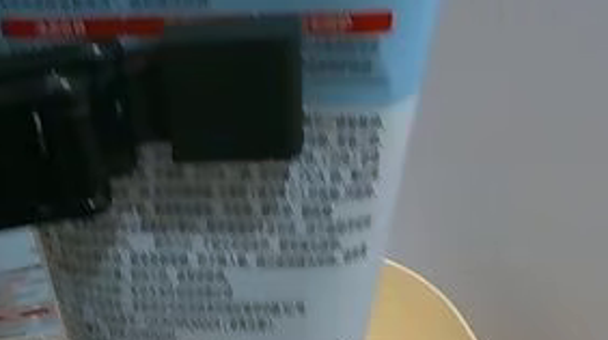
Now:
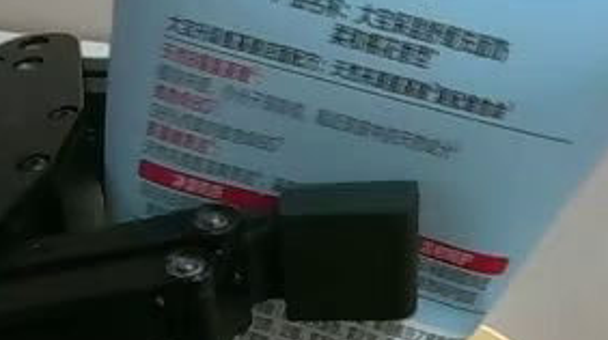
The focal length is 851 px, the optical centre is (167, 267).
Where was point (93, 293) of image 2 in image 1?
out of view
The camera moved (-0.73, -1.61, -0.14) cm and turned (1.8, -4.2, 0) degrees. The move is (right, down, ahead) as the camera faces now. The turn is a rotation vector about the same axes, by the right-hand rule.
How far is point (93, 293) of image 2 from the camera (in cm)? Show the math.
Match in image 1: out of view, so can't triangulate
Estimated depth ≈ 11.3 cm
